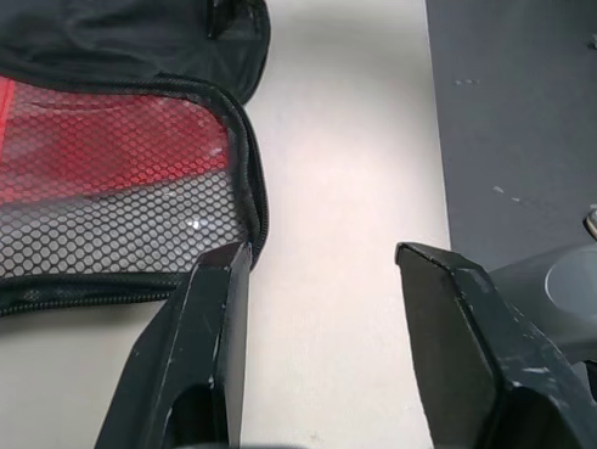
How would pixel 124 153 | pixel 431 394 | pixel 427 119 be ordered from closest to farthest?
pixel 431 394 < pixel 124 153 < pixel 427 119

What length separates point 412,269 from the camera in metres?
0.099

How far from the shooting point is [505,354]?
0.067 m

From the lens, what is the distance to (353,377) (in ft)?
0.577

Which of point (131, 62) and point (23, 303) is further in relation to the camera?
point (131, 62)

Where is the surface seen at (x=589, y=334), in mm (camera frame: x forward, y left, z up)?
(340, -202, -76)

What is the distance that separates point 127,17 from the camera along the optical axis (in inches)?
10.10

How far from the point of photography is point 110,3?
252 millimetres

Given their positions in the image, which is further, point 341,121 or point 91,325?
point 341,121

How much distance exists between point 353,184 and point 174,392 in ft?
0.609

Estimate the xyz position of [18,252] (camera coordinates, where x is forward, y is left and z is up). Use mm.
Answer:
(178, 105, -11)

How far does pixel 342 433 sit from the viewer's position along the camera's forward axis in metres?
0.163

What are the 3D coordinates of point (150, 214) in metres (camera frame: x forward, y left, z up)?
(0.201, 0.062, 0.004)

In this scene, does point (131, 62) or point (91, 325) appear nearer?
point (91, 325)

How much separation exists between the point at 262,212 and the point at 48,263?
0.283ft

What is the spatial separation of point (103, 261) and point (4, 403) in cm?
5.8

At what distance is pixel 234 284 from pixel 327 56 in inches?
9.86

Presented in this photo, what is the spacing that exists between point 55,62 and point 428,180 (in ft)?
0.655

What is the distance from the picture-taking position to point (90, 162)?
0.210 m

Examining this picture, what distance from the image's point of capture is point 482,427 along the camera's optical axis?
68 millimetres

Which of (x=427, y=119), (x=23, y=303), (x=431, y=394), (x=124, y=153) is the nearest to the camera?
(x=431, y=394)

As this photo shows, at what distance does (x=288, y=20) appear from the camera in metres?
0.320

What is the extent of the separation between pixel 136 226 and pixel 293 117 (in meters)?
0.108
